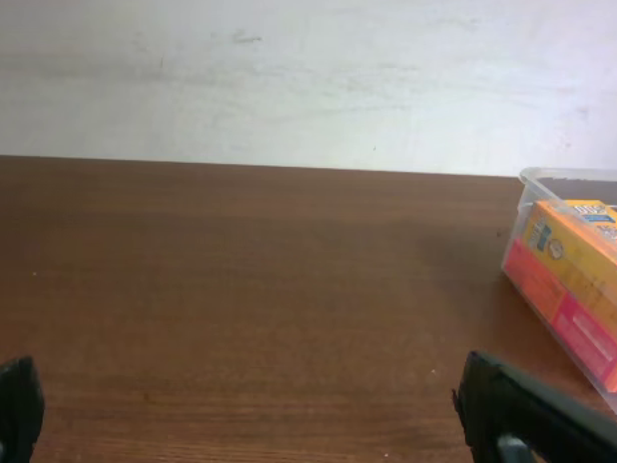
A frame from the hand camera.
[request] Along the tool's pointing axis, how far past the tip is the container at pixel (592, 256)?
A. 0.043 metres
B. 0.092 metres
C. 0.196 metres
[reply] C. 0.196 metres
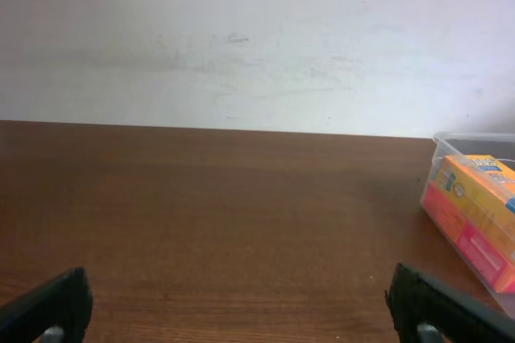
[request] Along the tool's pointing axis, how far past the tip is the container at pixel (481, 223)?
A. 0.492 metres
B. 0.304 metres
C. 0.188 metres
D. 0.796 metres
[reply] C. 0.188 metres
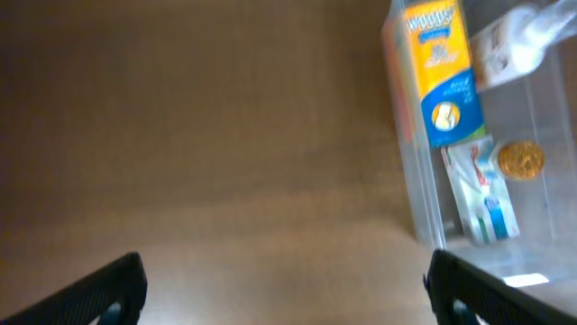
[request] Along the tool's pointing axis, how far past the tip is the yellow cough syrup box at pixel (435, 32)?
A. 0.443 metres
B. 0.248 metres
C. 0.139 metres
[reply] B. 0.248 metres
